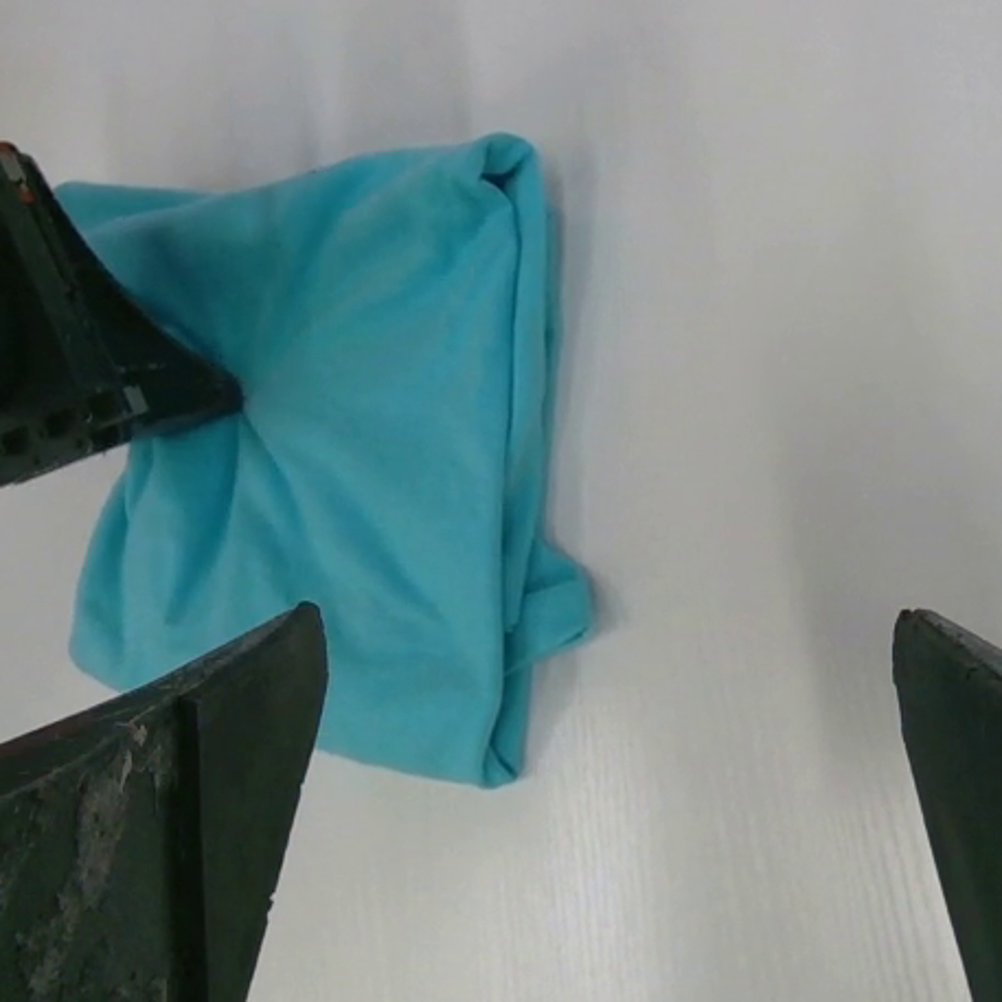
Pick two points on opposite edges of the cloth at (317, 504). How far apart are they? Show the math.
Physical size: about 21.8 cm
Edge pixels: (283, 183), (344, 754)
Size in the image = sqrt((344 - 283)^2 + (754 - 183)^2) = 574 px
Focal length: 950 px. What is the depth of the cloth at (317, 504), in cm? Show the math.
Distance = focal length * physical size / size in the image = 950 * 21.8 / 574 = 36.1 cm
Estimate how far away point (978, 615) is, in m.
0.258
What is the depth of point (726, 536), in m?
0.294
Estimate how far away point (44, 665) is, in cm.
43.4
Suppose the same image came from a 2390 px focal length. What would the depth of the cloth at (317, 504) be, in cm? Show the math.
Distance = focal length * physical size / size in the image = 2390 * 21.8 / 574 = 90.8 cm
